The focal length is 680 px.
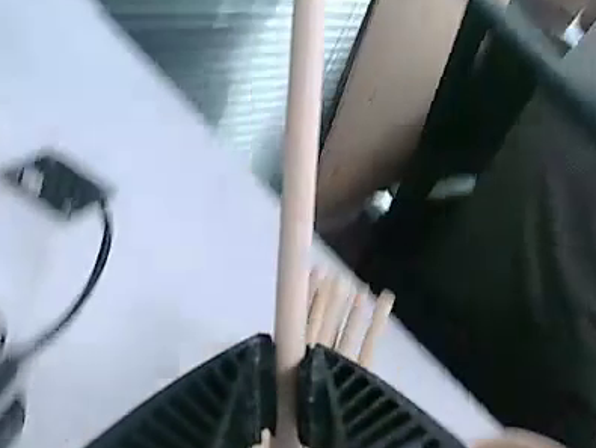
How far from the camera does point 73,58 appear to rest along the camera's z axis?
0.61 meters

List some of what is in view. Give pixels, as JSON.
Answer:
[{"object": "single wooden chopstick", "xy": [304, 110]}]

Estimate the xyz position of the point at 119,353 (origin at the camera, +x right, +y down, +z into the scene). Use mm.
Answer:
(-107, 78, 408)

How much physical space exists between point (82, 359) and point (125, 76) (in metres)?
0.31

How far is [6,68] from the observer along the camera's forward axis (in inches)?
22.12

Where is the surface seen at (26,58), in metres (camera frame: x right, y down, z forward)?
(-0.230, -0.141, 0.583)

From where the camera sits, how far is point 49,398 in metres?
0.37

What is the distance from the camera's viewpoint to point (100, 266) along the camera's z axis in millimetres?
448

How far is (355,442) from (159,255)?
39.4 centimetres

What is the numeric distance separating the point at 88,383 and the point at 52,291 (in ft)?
0.22

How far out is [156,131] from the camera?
581 mm

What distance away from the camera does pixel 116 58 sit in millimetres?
639

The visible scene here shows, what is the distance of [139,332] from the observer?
0.42 meters

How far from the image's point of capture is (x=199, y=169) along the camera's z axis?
566 millimetres
